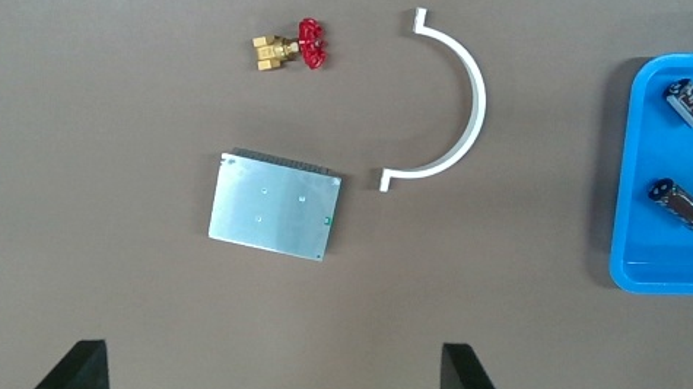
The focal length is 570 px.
<question>Let me know the depth of the silver box. (Unit: cm)</question>
<answer>61.3 centimetres</answer>
<question>Give your best guess for how wide the silver box is. (Unit: cm)</question>
<answer>12.8 centimetres</answer>
<question>How far into the scene is the capacitor at x=666, y=191, counting from the camera (cm)?</question>
<answer>60.2 centimetres</answer>
<question>Please determine how far apart the capacitor at x=666, y=191 and the silver box at x=273, y=201 are. (Unit: cm)</question>
<answer>42.2 centimetres</answer>
